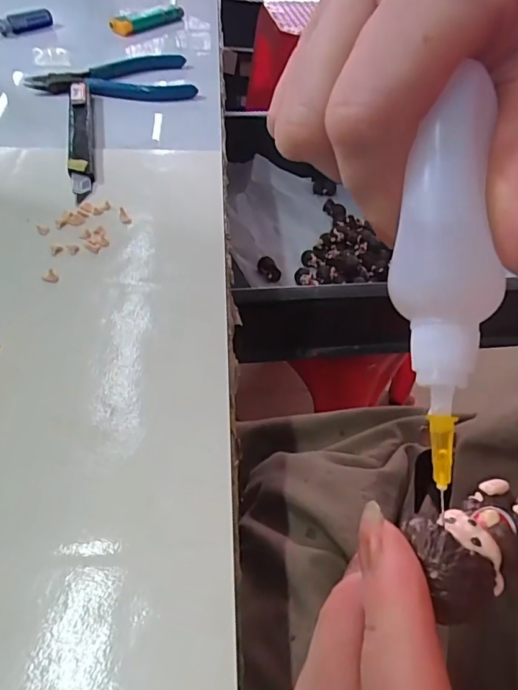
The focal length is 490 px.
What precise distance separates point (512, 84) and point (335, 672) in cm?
14.9

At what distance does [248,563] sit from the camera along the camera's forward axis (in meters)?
0.28

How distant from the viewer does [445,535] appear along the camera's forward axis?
11.6 centimetres

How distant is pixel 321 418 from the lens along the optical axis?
40.3 cm

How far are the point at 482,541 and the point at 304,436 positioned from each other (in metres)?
0.28

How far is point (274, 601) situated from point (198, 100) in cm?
35.6

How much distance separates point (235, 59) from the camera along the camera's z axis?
1.77m

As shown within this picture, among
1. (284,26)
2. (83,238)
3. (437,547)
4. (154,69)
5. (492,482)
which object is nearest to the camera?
(437,547)

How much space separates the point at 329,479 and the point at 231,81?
1.95 m

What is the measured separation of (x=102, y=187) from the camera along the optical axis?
11.85 inches

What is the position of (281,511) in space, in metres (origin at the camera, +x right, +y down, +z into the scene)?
(0.013, 0.100, 0.293)

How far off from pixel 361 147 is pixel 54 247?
19.7cm

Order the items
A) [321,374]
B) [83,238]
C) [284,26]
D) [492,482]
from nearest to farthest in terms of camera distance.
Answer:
[492,482] → [83,238] → [321,374] → [284,26]

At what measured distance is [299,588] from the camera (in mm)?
241

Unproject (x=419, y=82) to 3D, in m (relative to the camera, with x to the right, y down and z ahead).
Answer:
(0.036, -0.058, 0.107)

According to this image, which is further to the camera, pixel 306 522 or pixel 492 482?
pixel 306 522

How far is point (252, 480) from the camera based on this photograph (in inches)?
13.94

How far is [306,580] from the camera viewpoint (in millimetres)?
242

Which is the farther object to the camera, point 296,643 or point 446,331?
point 296,643

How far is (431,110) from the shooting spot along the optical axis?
0.366 ft

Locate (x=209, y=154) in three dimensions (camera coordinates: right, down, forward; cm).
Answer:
(-3.4, -13.1, 33.3)

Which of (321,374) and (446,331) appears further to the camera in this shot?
(321,374)

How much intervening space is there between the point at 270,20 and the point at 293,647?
147.1cm
